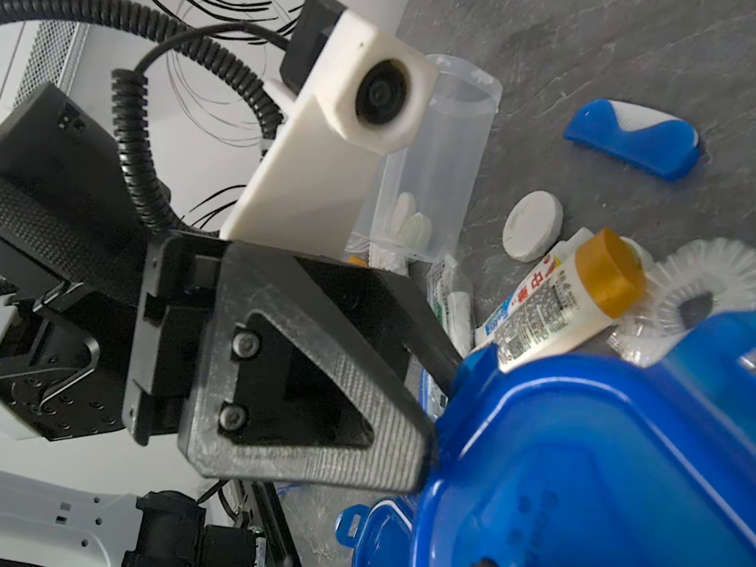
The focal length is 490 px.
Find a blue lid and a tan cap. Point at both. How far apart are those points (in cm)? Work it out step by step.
Blue lid: pixel (673, 507), depth ≈ 7.4 cm
Tan cap: pixel (605, 260), depth ≈ 23.9 cm
Difference in the image plane ≈ 8.1 cm
Depth difference = 23.9 - 7.4 = 16.5 cm
Straight-line distance = √(difference in the image plane² + depth difference²) = √(8.1² + 16.5²) = 18.4 cm
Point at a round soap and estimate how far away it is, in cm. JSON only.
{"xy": [537, 218], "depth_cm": 32.8}
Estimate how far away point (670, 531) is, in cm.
7.4
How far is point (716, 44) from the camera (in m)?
0.265
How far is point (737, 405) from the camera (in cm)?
7.2
